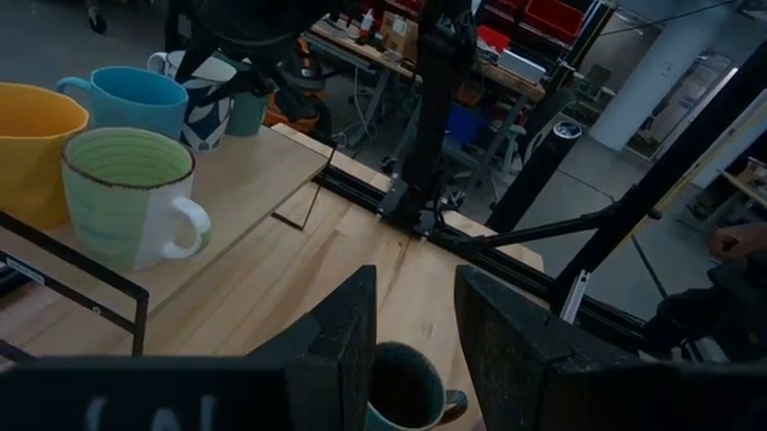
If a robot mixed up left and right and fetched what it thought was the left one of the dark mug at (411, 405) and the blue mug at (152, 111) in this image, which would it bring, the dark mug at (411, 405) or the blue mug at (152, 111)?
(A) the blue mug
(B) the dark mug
(B) the dark mug
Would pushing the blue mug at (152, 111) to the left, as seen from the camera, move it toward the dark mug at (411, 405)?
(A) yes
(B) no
(B) no
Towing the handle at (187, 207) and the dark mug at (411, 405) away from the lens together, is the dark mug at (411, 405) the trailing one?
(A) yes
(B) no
(B) no
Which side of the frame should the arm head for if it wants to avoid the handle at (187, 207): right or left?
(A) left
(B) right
(B) right
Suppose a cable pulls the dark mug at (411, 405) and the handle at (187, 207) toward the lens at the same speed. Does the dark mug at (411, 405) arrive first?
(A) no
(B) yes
(A) no
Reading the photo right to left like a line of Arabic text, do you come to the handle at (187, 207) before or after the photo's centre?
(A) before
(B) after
(B) after
